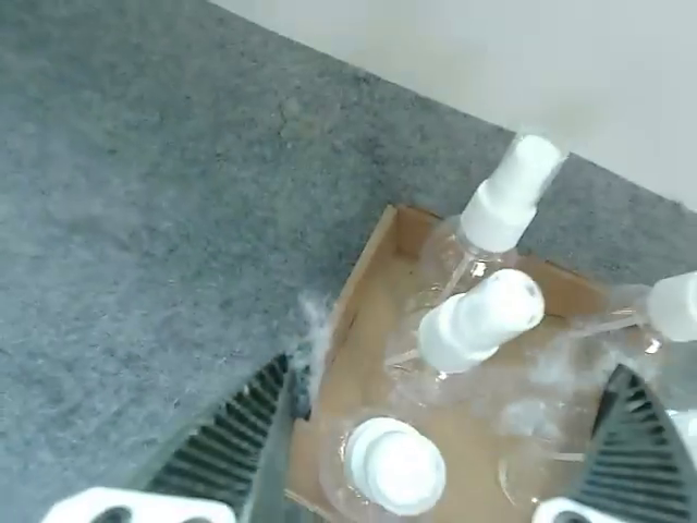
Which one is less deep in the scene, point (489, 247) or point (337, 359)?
point (489, 247)
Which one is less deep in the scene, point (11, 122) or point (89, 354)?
point (89, 354)
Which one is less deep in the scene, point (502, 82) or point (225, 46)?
point (502, 82)
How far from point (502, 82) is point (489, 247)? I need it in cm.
18.1
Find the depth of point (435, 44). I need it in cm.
32.3
